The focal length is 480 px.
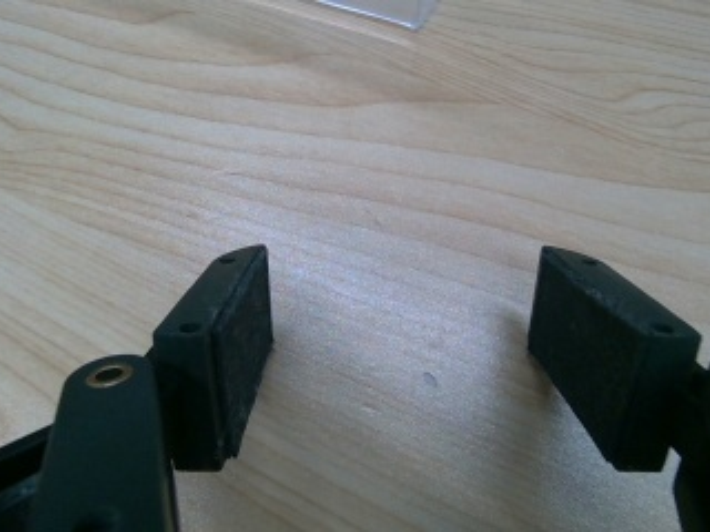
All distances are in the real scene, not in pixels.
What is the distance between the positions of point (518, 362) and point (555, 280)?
0.094ft

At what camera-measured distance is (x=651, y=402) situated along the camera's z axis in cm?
6.7

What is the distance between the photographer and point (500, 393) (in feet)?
0.34

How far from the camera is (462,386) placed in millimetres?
105

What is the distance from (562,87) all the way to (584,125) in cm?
1.7

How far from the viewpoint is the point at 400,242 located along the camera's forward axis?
0.403 feet

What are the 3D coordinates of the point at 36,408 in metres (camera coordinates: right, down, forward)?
(-0.068, 0.031, 0.103)

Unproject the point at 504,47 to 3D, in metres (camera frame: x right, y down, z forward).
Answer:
(0.050, -0.073, 0.159)

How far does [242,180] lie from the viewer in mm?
133

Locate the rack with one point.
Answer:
(382,7)

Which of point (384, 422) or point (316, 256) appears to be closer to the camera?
point (384, 422)

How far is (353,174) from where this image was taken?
0.439 feet

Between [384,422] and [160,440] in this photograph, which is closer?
[160,440]

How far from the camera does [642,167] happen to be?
134mm

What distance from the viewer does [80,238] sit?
4.91 inches

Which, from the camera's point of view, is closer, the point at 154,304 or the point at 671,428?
the point at 671,428

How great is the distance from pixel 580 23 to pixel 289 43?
3.96 inches

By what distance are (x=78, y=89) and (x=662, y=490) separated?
0.610 ft
